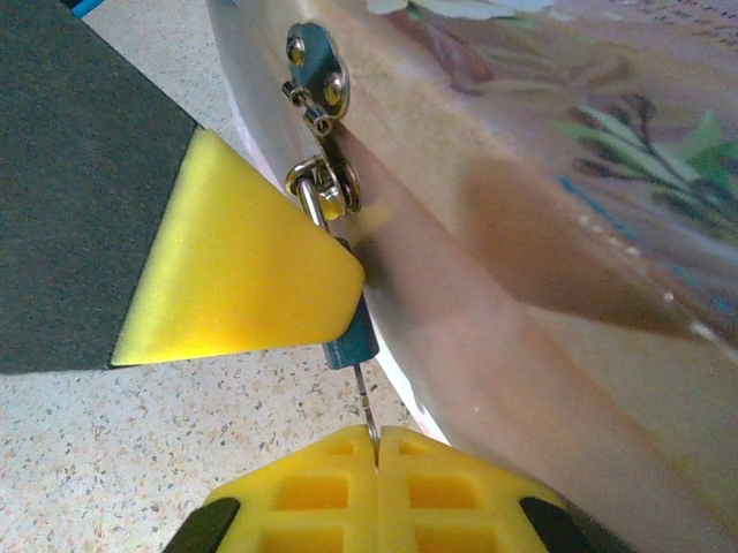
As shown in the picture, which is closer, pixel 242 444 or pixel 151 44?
pixel 242 444

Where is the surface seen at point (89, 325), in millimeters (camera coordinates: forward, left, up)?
(61, 39, -6)

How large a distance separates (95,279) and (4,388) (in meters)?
0.26

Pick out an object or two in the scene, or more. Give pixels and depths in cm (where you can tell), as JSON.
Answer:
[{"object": "padlock", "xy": [349, 338], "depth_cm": 9.5}, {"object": "key", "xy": [366, 408]}, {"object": "pink tin", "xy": [543, 243]}]

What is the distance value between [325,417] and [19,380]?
188 millimetres

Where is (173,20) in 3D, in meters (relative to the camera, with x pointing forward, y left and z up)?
(0.420, 0.185, 0.246)

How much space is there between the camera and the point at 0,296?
0.182ft

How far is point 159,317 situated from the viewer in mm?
64

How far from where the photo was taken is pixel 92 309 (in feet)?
0.20

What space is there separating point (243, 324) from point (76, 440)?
203 millimetres

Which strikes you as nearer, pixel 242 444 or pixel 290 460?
pixel 290 460

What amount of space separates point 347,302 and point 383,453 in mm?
28

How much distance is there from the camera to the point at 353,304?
0.296 feet

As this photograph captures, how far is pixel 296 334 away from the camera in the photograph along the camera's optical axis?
80mm

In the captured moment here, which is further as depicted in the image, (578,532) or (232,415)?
(232,415)

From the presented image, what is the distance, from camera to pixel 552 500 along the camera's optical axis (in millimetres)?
64

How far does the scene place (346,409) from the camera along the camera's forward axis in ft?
0.61

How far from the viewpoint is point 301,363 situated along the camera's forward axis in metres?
0.20
